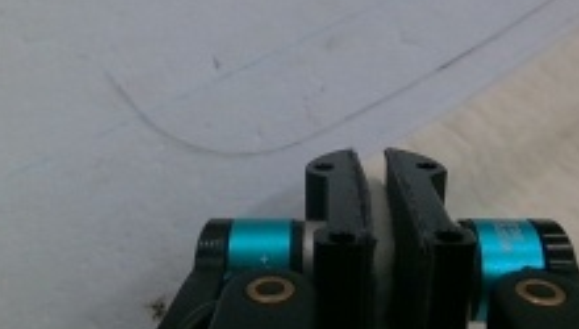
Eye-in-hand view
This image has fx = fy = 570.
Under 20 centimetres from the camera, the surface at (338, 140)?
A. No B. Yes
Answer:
B
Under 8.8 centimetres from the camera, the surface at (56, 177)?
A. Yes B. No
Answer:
B
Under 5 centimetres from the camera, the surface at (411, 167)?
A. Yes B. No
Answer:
B
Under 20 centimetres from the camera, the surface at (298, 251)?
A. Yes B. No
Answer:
A
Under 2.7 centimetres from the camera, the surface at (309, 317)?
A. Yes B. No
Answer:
B
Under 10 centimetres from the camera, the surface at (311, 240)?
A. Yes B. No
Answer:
A
